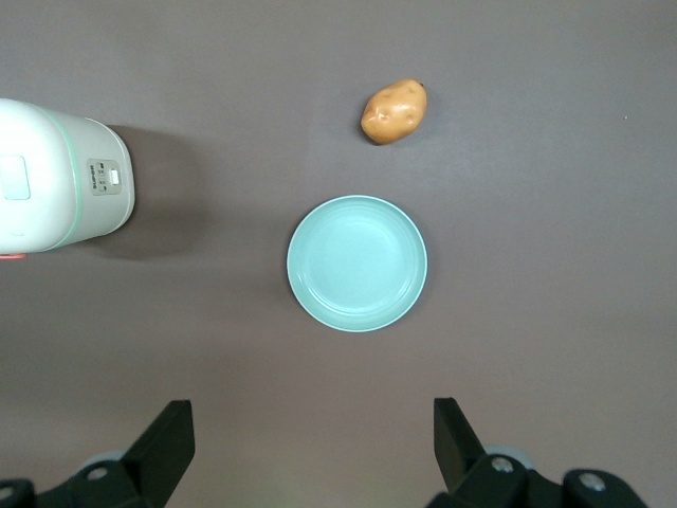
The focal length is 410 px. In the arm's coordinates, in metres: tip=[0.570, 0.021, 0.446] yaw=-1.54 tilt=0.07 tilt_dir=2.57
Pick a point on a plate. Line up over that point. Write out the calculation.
Plate: at (355, 256)
Where the gripper would land: (349, 235)
Offset right in the image ~ 0.008 m
Offset up in the image ~ -0.031 m
Image right, in the arm's axes = (cos(yaw), sin(yaw)) = (cos(-1.54), sin(-1.54)) = (0.031, -1.000)
Image up, in the arm's axes = (-sin(yaw), cos(yaw)) = (1.000, 0.031)
Move = offset right * image right + offset up * image up = 0.008 * (0.031, -1.000) + (-0.031) * (1.000, 0.031) = (-0.031, -0.009) m
Target = tip + move = (0.570, 0.021) + (-0.031, -0.009) = (0.539, 0.012) m
Length of the move = sqrt((-0.031)**2 + (-0.009)**2) = 0.032 m
Already lined up (within 0.02 m)? 0.032 >= 0.02, so no
